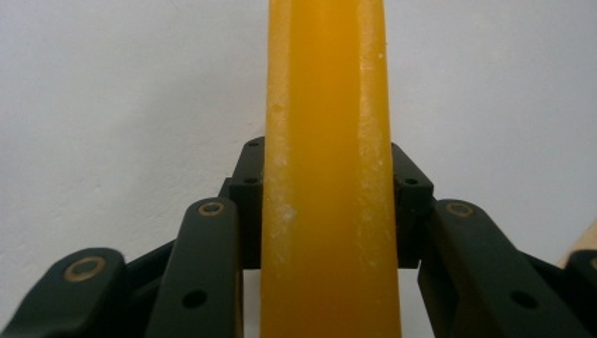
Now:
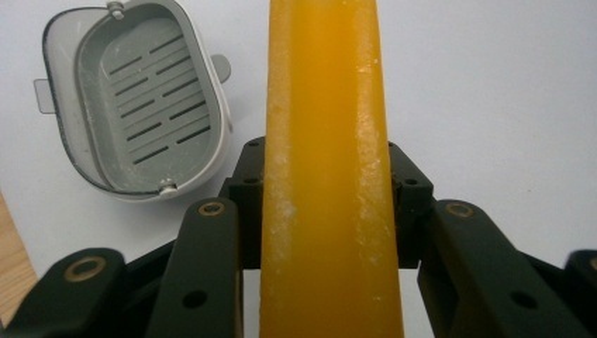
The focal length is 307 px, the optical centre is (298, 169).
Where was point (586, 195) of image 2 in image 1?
[465, 40]
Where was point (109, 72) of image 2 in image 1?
out of view
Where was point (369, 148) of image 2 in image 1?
moved
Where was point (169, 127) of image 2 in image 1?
out of view
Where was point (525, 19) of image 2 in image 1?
out of view
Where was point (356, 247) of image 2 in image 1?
moved
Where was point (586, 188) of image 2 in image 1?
[465, 31]
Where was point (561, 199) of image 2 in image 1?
[430, 50]
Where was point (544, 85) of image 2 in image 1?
out of view
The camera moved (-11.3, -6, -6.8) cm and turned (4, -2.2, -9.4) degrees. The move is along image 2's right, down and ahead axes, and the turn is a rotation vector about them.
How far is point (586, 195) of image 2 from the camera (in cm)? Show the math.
Same point in image 1: (465, 40)
Lens distortion: small
Corrected for the turn = (465, 40) rotated by (-4, 2.2, 9.4) degrees = (494, 91)
Shift in y = 91 - 195 = -104 px
Pixels from centre = 91 - 169 = -78 px
Depth = (focal length × move down - pixels from centre × move ahead) / shift = (307 × (-6) - (-78) × (-6.8)) / (-104) = (-1842 - 530.4) / (-104) = -2372.4 / (-104) = 22.8 cm
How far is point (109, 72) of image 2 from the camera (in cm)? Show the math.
Same point in image 1: out of view, so can't triangulate
Estimated depth ≈ 20.0 cm
